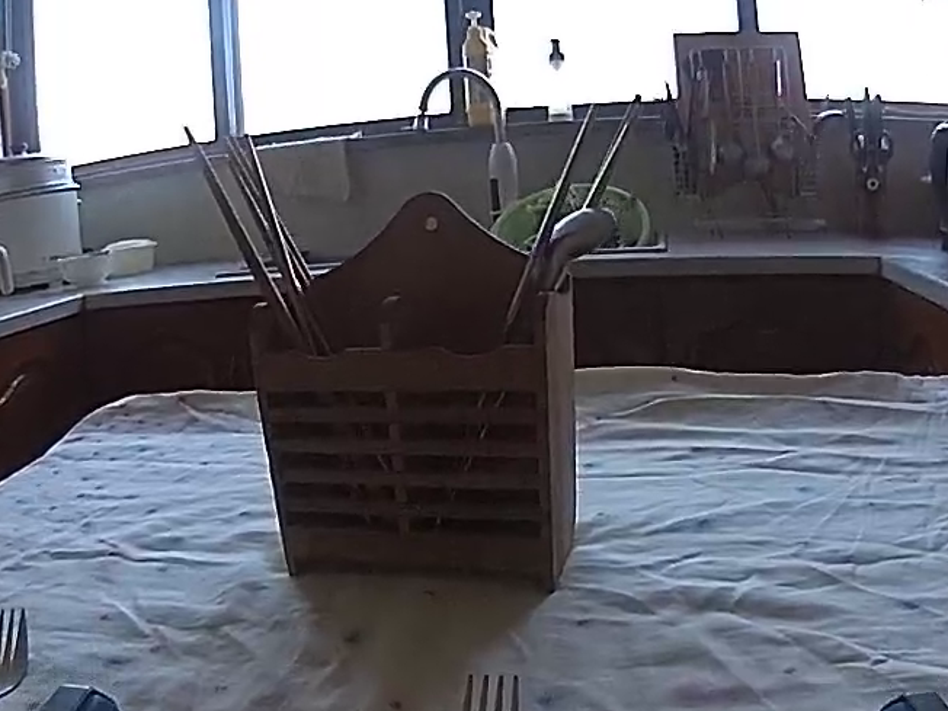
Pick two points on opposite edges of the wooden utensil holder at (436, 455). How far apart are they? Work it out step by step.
Physical span: about 19.0 cm
Opposite edges: (410, 200), (415, 572)
Apparent span = sqrt((415 - 410)^2 + (572 - 200)^2) = 372 px
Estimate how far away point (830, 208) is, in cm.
164.9
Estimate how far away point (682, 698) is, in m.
0.319
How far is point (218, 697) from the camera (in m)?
0.336
